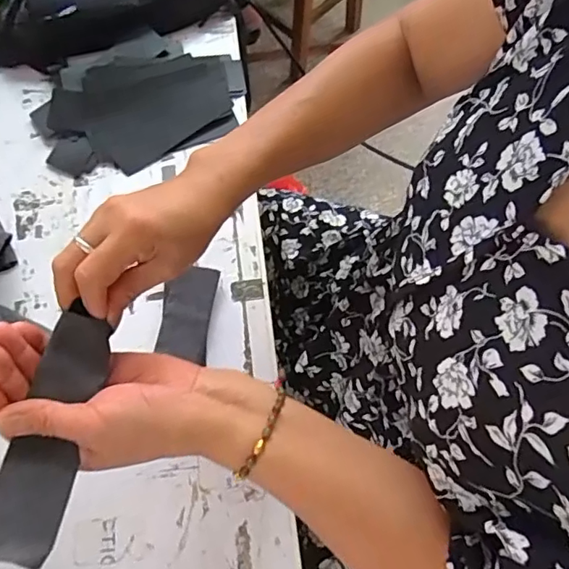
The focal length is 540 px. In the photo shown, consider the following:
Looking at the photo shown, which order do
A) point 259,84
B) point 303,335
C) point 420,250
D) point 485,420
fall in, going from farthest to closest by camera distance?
point 259,84 → point 303,335 → point 420,250 → point 485,420

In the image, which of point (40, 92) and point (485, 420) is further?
point (40, 92)

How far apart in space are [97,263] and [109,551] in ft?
0.91

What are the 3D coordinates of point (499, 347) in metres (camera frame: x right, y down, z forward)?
(0.102, 0.030, 0.264)

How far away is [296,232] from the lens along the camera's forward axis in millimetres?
676

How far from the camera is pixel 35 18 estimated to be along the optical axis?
2.035 feet

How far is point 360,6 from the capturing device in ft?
5.48

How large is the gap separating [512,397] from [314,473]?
0.457 feet

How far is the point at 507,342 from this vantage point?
0.26 m

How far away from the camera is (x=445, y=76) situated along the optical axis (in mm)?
445

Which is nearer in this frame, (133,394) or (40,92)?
(133,394)

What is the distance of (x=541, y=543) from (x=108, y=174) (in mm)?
521

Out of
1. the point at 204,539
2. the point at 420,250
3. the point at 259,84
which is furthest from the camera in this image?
the point at 259,84

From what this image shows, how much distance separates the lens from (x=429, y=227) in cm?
32.3

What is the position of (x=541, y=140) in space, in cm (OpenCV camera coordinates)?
(12.1, -6.9, 25.9)

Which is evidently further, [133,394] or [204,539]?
[204,539]

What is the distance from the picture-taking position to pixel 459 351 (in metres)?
0.28

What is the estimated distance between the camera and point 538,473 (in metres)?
0.25

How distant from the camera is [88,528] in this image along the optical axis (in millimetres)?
465

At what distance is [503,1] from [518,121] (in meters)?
0.10

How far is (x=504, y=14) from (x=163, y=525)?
1.520 feet

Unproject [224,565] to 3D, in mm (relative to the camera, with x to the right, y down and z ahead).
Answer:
(-51, 235, 458)

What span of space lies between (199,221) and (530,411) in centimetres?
22.5
